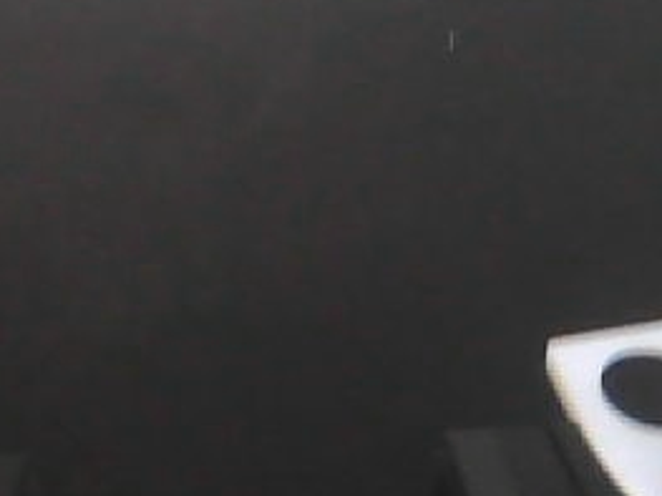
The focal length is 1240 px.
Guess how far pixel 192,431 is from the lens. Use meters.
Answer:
About 0.383 m.
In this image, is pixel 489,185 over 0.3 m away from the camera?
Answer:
Yes.
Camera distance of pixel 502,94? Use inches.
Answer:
About 20.3 in.
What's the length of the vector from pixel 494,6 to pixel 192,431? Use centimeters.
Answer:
About 27.1 cm.
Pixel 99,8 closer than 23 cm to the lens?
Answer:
No.
